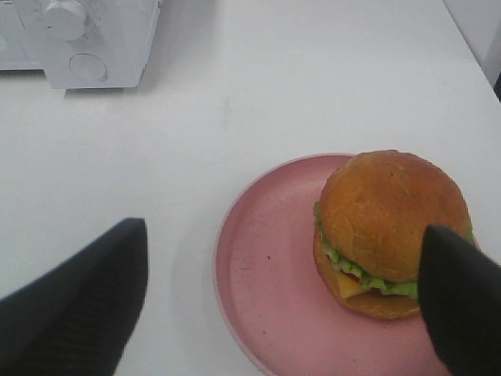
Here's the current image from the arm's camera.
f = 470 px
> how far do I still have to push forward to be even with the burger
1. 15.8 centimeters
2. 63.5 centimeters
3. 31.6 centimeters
1.
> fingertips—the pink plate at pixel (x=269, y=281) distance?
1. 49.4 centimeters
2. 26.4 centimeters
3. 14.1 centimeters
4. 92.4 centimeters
2.
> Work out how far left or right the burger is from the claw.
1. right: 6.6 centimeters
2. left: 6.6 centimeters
1.
